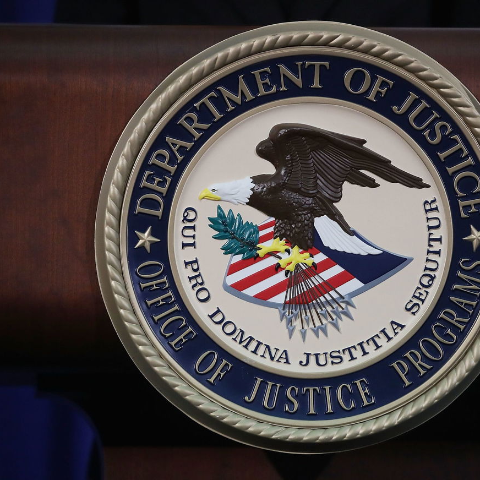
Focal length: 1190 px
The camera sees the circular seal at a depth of 1063mm.
